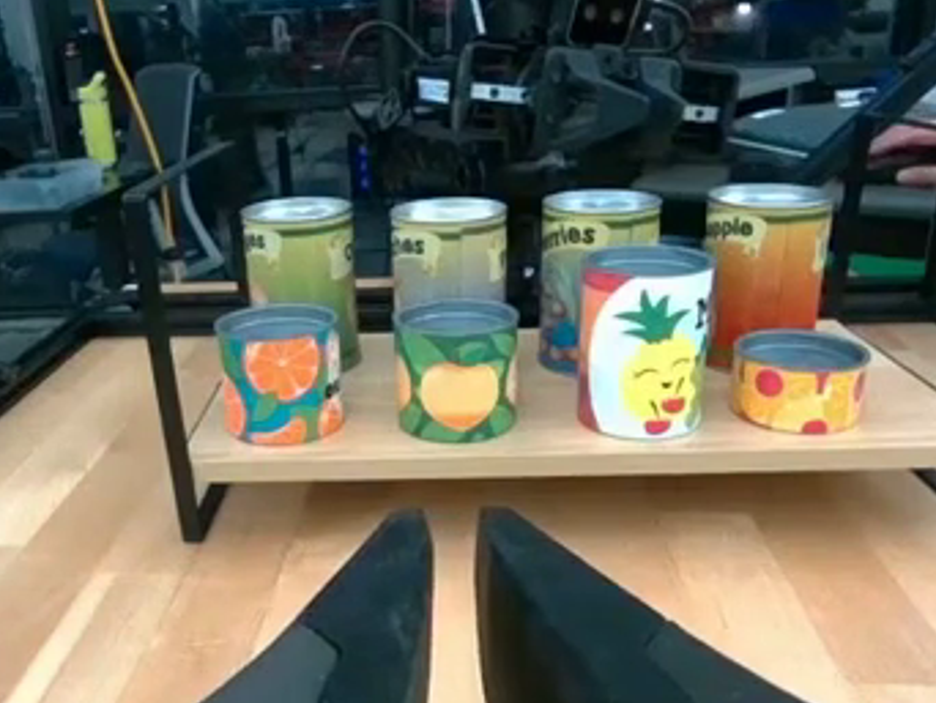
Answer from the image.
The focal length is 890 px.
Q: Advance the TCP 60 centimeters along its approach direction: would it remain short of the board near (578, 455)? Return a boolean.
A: false
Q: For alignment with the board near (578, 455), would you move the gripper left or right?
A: right
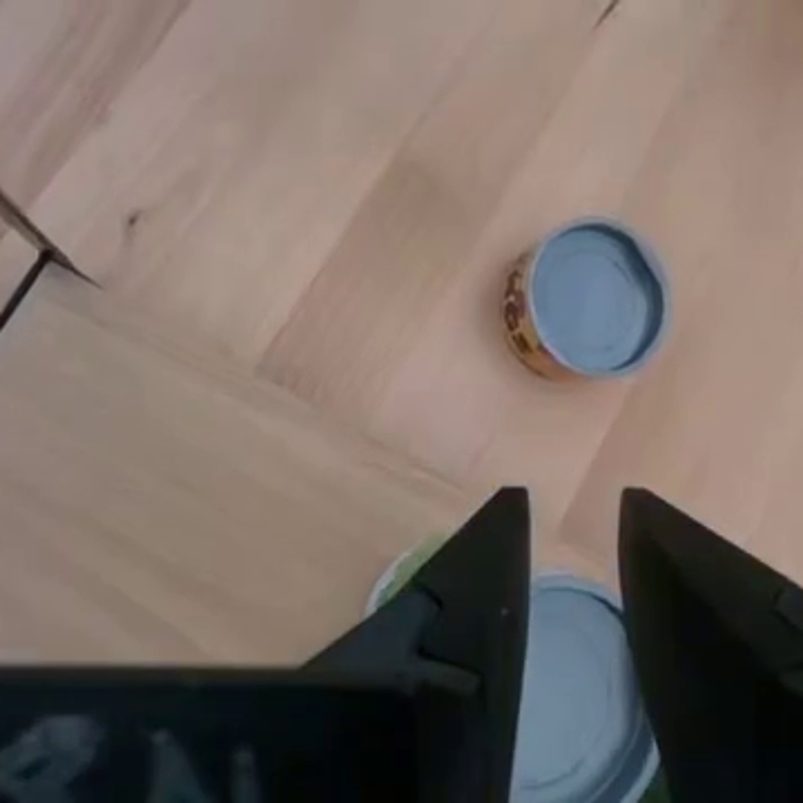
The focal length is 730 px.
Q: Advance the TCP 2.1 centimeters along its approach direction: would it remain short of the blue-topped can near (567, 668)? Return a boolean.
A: true
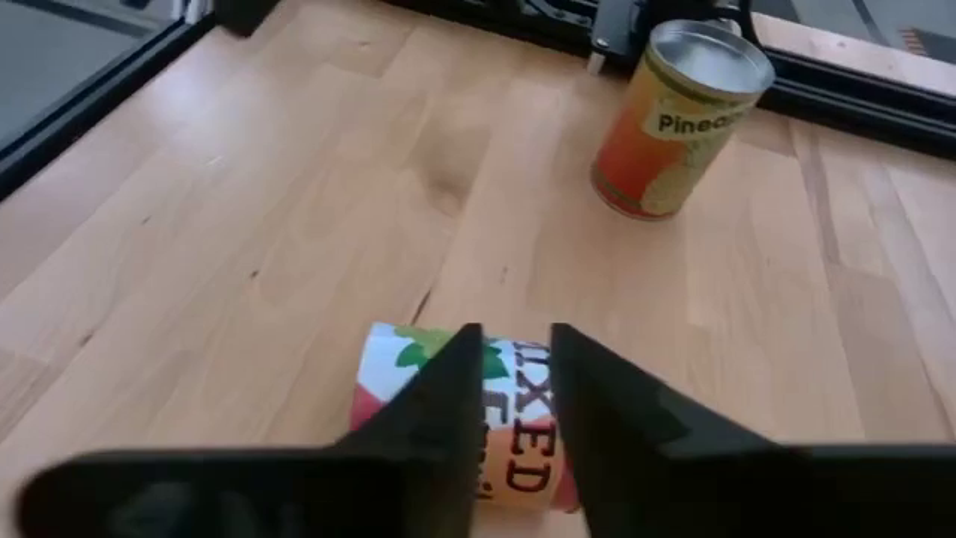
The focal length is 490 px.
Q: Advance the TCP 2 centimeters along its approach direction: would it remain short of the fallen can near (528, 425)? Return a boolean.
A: true
